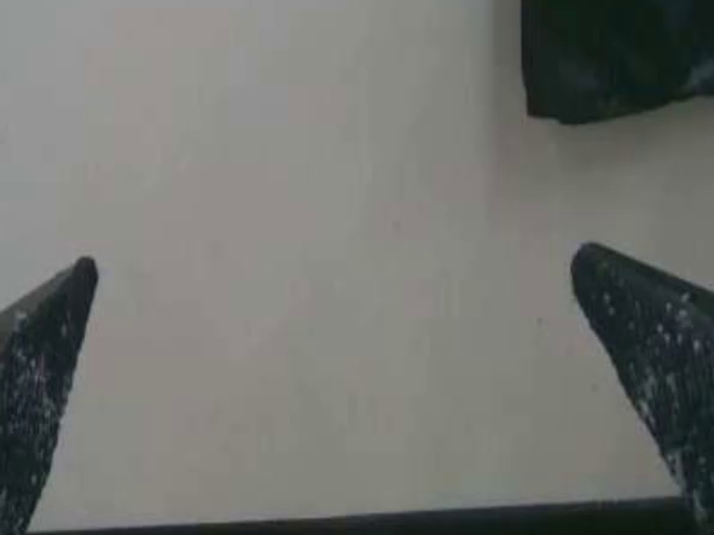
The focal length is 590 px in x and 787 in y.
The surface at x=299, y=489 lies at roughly 68.9cm from the camera.
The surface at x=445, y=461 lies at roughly 67.5cm from the camera.
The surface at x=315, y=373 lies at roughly 62.6cm from the camera.
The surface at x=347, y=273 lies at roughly 58.1cm from the camera.
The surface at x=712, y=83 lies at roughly 48.1cm from the camera.
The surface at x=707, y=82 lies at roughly 47.9cm from the camera.
